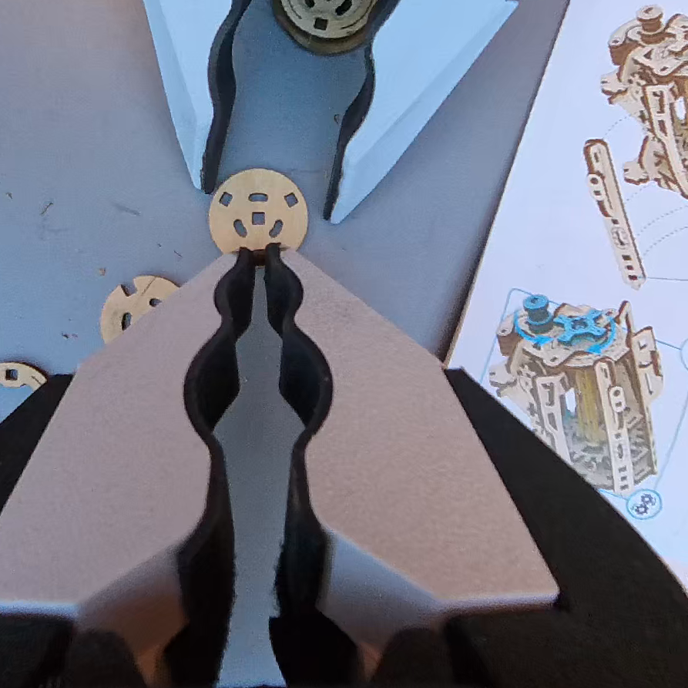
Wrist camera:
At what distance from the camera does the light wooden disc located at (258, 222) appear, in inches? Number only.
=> 6.3
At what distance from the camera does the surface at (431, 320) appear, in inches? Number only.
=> 6.6
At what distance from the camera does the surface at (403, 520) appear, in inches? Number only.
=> 3.0
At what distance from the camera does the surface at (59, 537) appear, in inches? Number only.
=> 2.7
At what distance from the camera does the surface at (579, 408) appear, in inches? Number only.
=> 6.7
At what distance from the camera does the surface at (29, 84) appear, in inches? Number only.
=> 5.9
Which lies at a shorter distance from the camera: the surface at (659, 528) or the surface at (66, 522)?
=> surface at (66, 522)
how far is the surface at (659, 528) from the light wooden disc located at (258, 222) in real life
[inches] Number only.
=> 5.2
